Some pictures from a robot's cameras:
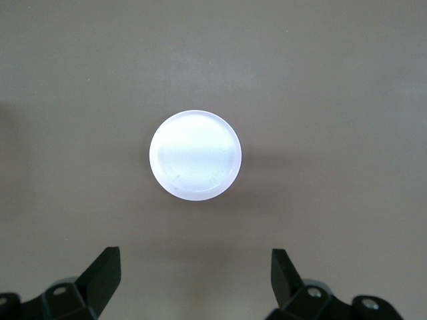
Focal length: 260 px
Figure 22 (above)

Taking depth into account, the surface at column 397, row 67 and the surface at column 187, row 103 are 424 mm apart.
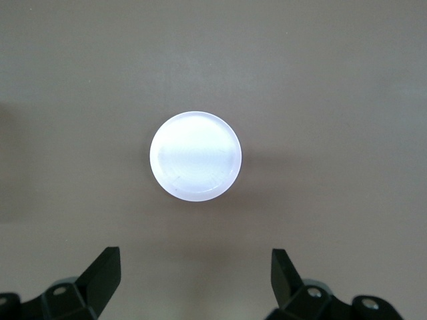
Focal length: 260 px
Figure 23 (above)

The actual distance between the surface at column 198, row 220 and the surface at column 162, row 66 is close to 328 mm.
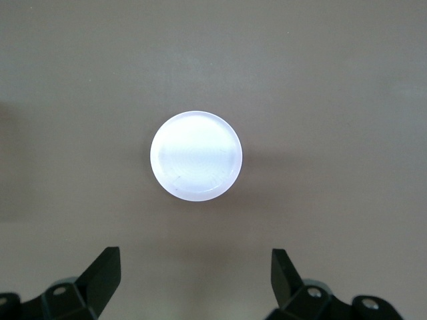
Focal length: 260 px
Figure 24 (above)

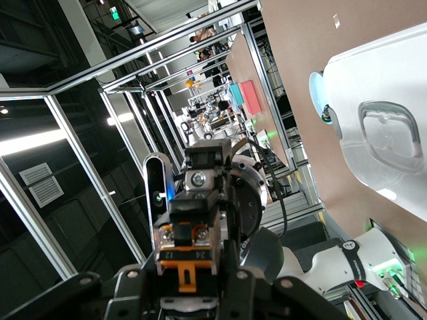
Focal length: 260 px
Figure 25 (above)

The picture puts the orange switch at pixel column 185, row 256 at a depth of 115 mm.
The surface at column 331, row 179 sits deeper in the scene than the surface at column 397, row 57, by 903 mm.
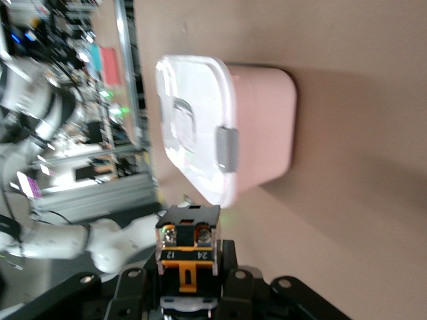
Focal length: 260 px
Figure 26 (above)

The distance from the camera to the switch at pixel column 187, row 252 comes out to 118 mm.
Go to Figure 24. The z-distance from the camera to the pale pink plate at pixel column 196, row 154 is 528 mm.
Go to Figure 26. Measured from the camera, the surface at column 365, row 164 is 335 mm away.
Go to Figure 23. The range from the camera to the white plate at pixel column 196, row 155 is 530 mm.
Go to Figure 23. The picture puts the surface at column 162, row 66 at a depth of 504 mm.
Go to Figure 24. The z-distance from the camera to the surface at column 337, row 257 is 579 mm.
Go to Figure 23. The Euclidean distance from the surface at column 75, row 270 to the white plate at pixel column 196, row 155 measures 383 mm.
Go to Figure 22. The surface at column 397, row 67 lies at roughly 508 mm from the camera.
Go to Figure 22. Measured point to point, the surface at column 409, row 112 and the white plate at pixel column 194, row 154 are 448 mm apart.
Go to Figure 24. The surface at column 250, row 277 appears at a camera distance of 585 mm.
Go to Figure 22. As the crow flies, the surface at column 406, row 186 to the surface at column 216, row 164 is 415 mm.
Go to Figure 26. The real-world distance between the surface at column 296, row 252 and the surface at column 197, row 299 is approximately 434 mm.
